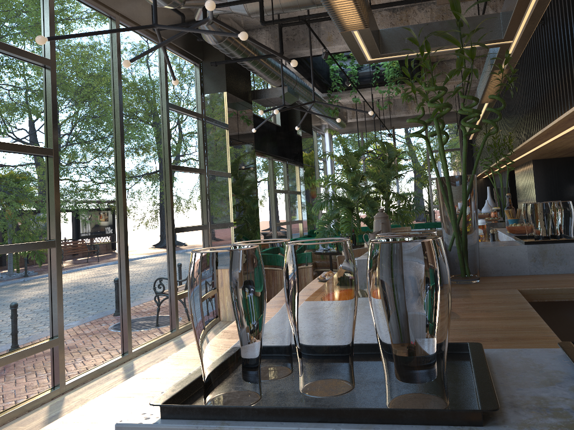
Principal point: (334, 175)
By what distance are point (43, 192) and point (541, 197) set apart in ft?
23.0

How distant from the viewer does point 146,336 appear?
18.6ft

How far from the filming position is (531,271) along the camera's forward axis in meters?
2.52

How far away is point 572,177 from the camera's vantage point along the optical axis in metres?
8.04

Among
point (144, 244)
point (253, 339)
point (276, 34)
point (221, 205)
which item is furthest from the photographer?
point (276, 34)

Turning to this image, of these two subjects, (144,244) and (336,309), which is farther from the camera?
(144,244)

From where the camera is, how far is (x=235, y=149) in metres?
7.48

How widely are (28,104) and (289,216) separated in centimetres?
720

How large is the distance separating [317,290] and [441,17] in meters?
7.43

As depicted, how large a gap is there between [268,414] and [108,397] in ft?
2.45

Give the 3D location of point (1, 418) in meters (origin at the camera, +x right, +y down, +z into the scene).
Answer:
(-2.50, 1.83, 3.73)

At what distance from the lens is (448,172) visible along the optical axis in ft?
7.86

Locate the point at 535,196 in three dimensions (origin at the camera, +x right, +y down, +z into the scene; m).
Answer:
(3.30, 0.36, 8.19)

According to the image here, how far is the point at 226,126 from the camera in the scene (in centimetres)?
731

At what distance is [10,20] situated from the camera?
4178 millimetres

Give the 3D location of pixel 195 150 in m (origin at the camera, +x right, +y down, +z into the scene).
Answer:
(-2.00, -0.35, 7.19)

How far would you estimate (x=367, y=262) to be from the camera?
0.62m

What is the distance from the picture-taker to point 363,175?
37.1ft

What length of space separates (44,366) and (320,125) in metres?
11.0

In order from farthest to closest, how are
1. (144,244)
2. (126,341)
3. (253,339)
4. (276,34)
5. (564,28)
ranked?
(276,34) → (144,244) → (126,341) → (564,28) → (253,339)

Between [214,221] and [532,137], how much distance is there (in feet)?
14.7

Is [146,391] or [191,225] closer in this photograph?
[146,391]

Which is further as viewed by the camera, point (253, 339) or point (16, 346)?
point (16, 346)
